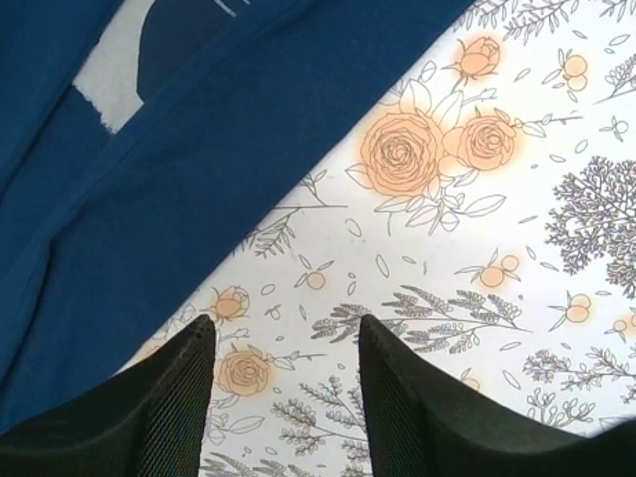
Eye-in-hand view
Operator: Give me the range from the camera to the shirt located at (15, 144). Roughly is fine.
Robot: ~270 mm
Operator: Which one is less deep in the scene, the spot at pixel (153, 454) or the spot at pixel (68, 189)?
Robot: The spot at pixel (153, 454)
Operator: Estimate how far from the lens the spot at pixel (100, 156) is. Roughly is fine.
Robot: ~273 mm
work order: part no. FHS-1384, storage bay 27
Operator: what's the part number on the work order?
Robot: the part number is FHS-1384.
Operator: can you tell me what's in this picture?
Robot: a dark blue piece of fabric with a pale patch lies on a white surface printed with orange flowers and leafy sprigs, with two black ridged gripper fingers at the bottom.
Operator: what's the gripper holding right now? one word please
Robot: nothing
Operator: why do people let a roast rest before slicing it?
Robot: resting helps the meat hold on to its juices when you cut it.
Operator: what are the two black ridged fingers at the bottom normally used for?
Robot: gripping and picking things up
